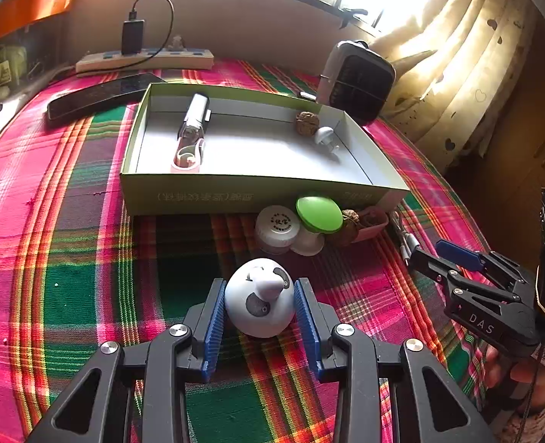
Check if the point at [387, 288] is closer to camera than the point at [224, 95]. Answer: Yes.
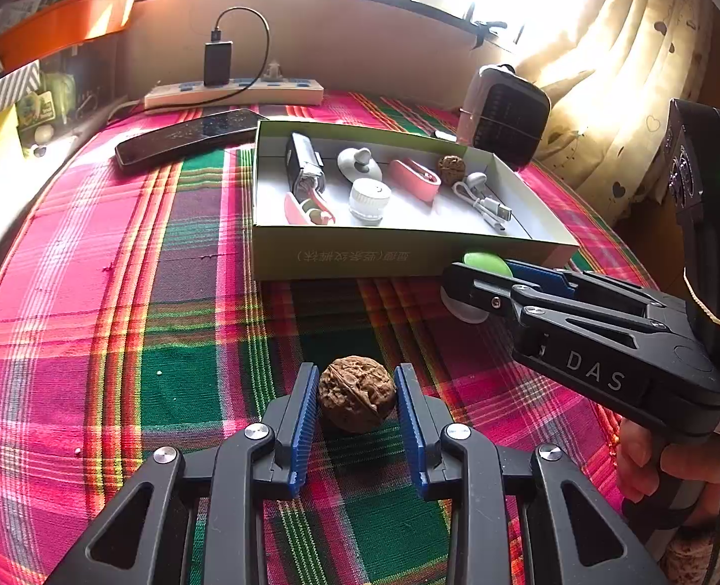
Check if the point at [418, 254] is closer to camera than the point at [223, 368]. Answer: No.
